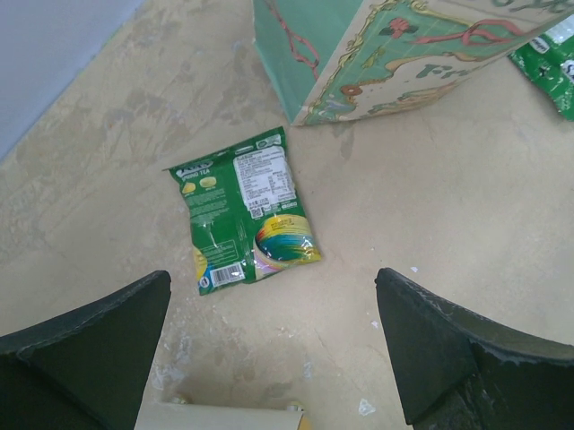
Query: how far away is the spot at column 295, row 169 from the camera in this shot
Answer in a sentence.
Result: The camera sees the spot at column 295, row 169 at a depth of 399mm.
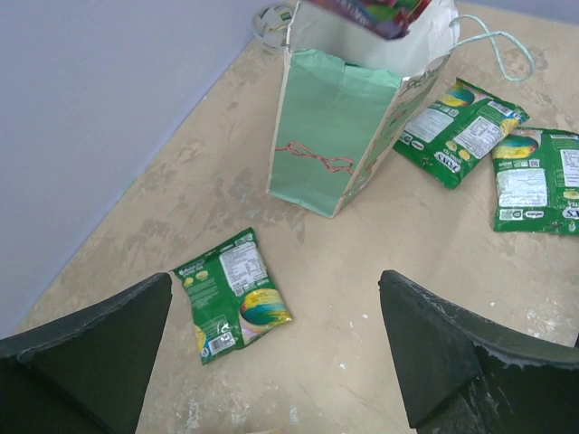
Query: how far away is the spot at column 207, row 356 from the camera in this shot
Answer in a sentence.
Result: The camera sees the spot at column 207, row 356 at a depth of 477mm.
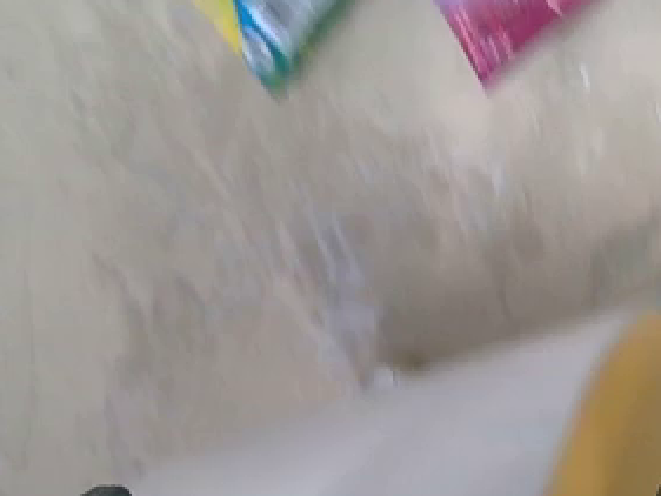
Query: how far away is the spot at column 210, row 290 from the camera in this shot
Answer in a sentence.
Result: The camera sees the spot at column 210, row 290 at a depth of 396mm.
